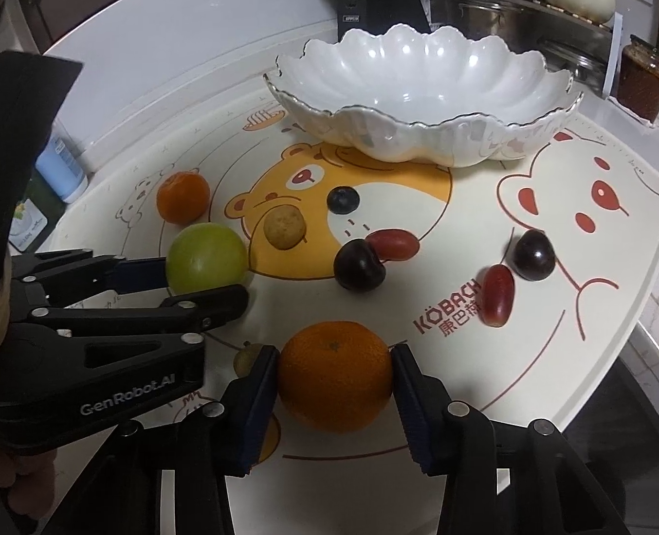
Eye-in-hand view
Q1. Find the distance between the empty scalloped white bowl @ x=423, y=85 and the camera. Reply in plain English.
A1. Somewhere near 0.292 m.

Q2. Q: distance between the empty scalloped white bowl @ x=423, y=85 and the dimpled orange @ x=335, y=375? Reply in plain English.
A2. 0.335 m

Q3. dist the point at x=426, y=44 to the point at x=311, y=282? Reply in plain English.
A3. That's roughly 0.334 m.

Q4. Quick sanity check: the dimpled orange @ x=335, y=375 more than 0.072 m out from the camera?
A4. yes

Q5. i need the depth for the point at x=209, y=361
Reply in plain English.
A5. Roughly 0.157 m from the viewpoint.

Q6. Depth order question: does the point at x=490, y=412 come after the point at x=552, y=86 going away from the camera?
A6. no

